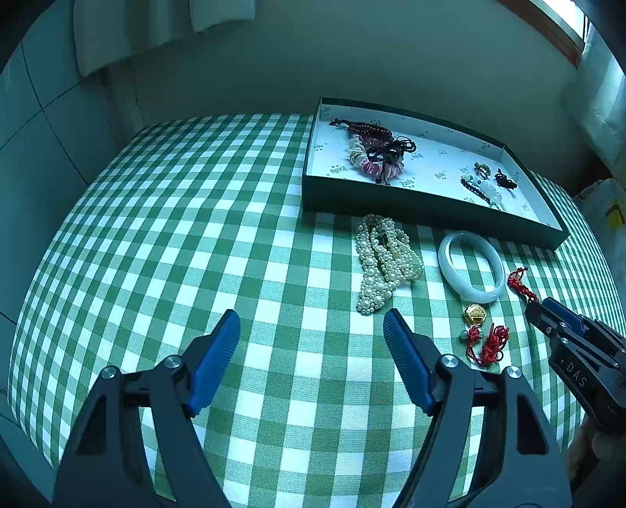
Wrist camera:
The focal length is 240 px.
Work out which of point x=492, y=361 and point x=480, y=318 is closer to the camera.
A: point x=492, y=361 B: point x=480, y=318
A: point x=492, y=361
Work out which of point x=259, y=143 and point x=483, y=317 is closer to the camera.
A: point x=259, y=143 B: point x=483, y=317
B: point x=483, y=317
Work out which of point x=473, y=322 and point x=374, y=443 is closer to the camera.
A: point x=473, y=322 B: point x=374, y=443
B: point x=374, y=443
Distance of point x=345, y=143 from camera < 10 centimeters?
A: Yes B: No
B: No
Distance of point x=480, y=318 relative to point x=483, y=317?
0.3 centimeters.
